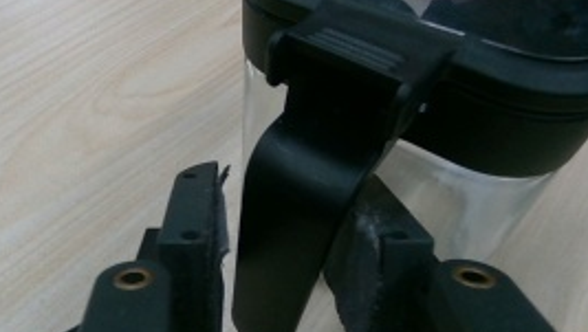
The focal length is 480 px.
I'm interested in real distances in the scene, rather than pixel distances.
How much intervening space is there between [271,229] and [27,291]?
98mm

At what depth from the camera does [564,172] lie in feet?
0.626

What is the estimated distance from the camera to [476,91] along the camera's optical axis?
0.083 metres

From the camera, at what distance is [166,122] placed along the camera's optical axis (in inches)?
7.44

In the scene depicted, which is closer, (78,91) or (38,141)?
(38,141)

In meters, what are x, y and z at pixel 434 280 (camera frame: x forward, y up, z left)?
(0.070, -0.016, -0.020)

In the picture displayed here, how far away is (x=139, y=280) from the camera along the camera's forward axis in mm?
66

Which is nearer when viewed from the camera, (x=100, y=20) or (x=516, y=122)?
(x=516, y=122)

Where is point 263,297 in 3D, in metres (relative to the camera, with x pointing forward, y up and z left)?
(0.088, -0.024, 0.006)

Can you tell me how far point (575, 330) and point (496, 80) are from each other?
10.3 centimetres

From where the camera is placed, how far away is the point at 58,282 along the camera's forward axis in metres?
0.138

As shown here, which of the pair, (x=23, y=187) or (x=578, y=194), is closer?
(x=23, y=187)

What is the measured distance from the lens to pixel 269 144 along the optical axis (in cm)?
7.6

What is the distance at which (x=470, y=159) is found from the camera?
9.0 centimetres

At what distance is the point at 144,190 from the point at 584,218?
0.154m

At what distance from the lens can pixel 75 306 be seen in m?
0.134

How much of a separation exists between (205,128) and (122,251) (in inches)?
2.46

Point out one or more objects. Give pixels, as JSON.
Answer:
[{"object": "black lid", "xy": [483, 25]}]
